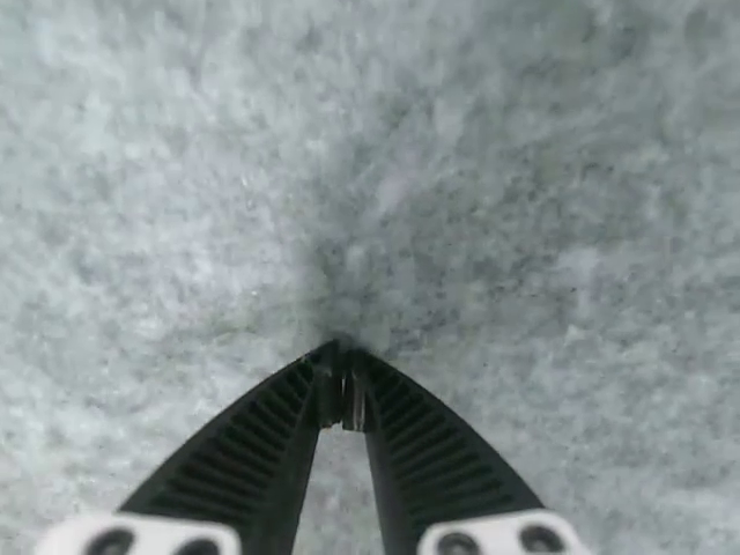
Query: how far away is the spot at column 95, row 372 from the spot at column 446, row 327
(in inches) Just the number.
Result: 3.2
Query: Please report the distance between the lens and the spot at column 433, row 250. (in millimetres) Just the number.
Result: 106
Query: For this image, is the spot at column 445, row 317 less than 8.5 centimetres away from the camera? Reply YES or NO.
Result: NO
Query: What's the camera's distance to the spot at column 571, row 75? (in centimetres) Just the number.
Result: 9.2
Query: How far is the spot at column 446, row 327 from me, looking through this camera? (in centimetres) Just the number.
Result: 11.2
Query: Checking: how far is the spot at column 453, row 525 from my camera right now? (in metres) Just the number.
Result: 0.075
